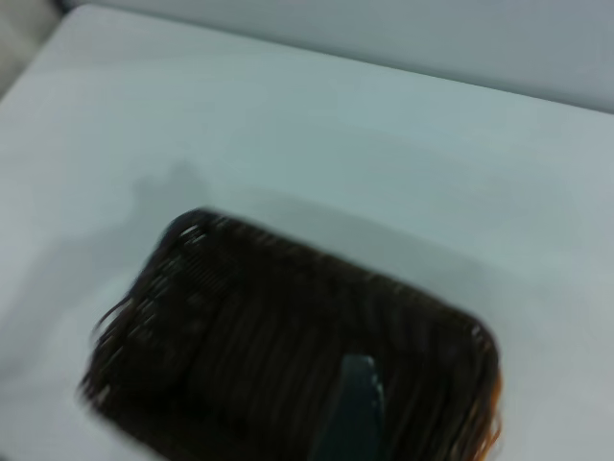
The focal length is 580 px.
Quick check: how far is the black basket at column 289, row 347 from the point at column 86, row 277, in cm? Roughly 27.9 centimeters
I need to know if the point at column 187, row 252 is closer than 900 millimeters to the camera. Yep
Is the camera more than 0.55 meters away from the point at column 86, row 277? Yep
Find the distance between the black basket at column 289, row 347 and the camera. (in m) Roughly 0.566 meters
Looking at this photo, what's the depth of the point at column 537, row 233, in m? Roughly 0.567 meters
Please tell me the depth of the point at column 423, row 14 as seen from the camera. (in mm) Roughly 623 millimeters
